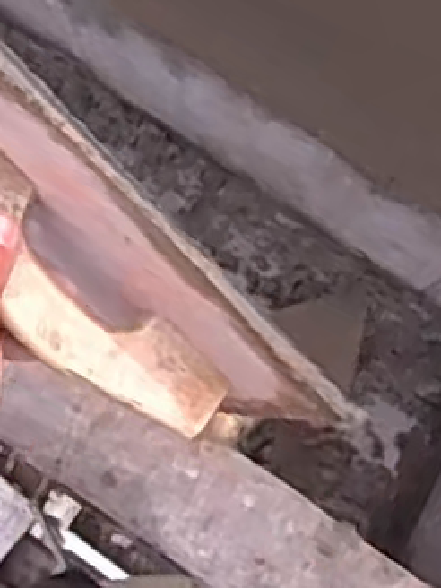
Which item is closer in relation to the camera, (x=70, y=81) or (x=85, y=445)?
(x=85, y=445)

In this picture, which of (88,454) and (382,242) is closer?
(88,454)

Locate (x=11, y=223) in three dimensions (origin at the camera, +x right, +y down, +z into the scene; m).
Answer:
(-0.099, -0.034, 0.499)

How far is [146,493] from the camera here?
0.735 m

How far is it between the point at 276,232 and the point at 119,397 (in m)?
0.537

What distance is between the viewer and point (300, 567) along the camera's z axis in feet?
2.394

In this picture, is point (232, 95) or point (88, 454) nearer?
point (88, 454)

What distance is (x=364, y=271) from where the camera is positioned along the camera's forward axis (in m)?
1.025

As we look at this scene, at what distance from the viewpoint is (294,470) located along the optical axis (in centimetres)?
101.4

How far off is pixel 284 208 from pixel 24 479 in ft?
2.031

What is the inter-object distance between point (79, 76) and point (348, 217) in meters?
0.322

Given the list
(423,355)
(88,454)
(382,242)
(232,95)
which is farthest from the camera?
(423,355)

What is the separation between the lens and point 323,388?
490 millimetres

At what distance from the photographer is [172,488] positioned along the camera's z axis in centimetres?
73.6

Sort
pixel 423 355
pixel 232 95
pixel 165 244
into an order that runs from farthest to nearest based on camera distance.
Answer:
pixel 423 355, pixel 232 95, pixel 165 244

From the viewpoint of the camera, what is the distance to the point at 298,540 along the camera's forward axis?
73.0 cm

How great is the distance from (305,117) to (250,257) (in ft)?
0.872

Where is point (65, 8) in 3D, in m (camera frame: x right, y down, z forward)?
(-0.136, -0.250, 0.913)

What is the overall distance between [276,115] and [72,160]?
0.395m

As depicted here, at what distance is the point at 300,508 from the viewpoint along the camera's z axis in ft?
2.403

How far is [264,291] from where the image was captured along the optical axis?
41.21 inches

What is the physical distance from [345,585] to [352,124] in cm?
33.1

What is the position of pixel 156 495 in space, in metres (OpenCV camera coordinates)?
(-0.044, 0.139, 0.735)
